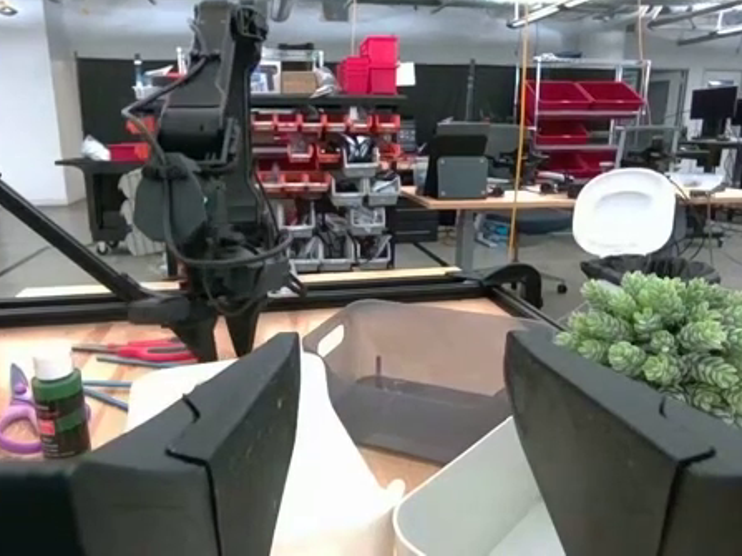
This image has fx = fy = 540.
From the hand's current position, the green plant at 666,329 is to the right.
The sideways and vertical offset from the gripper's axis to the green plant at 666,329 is 0.211 meters to the right and 0.119 meters down.
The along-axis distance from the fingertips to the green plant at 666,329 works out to 0.234 meters.
